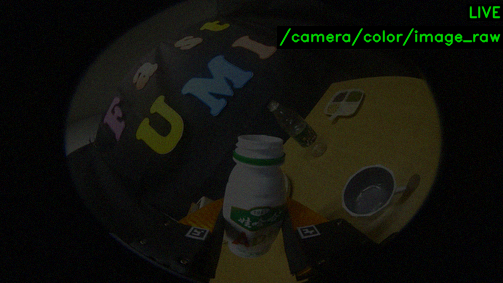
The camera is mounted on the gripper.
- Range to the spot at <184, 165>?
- 60.4cm.
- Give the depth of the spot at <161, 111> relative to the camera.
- 53.6cm.
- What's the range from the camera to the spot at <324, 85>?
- 63.3cm.
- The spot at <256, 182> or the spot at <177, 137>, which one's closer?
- The spot at <256, 182>.
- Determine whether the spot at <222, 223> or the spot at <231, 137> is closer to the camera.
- The spot at <222, 223>.
